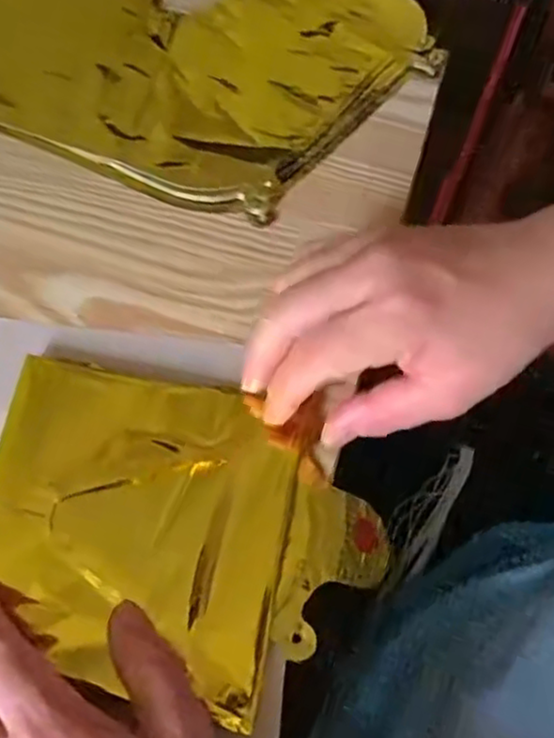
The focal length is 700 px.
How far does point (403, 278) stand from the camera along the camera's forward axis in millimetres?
263

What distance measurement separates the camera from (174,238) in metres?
0.378

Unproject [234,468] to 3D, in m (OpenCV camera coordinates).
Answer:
(-0.020, 0.044, 0.313)

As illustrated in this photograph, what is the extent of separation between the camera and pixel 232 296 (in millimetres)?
361

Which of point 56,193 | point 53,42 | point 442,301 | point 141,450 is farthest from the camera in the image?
point 53,42

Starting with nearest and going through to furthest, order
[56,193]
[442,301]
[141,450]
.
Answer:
[442,301]
[141,450]
[56,193]

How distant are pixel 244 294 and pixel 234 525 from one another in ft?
0.398

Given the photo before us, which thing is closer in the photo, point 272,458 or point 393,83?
point 272,458

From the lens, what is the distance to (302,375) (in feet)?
0.919

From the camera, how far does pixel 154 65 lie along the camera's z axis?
42.1 cm

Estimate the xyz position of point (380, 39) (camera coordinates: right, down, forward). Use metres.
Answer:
(0.065, -0.213, 0.453)

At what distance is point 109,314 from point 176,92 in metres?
0.156

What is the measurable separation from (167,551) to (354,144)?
0.842 feet

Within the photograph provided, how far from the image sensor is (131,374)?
33.1 centimetres

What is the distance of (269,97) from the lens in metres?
0.417

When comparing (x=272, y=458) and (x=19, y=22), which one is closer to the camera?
(x=272, y=458)

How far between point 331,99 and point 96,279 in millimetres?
182

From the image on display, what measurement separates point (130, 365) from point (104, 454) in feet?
0.155

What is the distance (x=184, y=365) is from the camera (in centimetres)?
33.7

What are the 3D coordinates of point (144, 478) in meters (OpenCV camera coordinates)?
(-0.060, 0.048, 0.308)

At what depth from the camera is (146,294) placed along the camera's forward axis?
36.1 cm

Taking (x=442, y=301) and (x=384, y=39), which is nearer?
(x=442, y=301)
